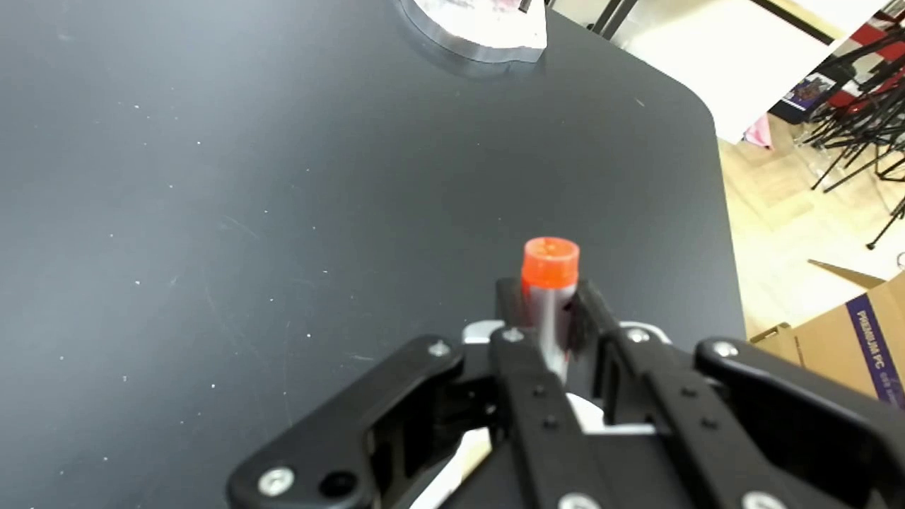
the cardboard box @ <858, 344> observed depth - 134.5cm
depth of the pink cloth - 257.9cm
